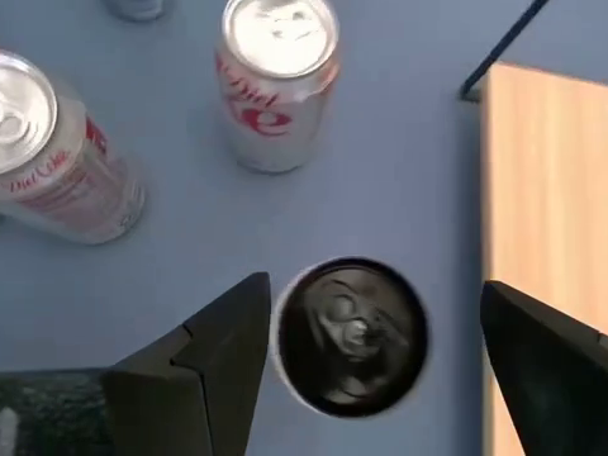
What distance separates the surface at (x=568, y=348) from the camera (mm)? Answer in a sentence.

I'd estimate 66 mm.

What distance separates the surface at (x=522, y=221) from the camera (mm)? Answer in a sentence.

I'd estimate 277 mm.

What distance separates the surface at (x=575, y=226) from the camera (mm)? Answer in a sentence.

I'd estimate 280 mm.

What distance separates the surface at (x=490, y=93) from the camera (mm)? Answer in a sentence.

I'd estimate 297 mm.

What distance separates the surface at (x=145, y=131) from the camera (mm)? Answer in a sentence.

I'd estimate 305 mm.

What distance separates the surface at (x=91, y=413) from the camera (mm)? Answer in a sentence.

I'd estimate 41 mm.

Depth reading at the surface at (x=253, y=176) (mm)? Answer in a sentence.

I'd estimate 306 mm.

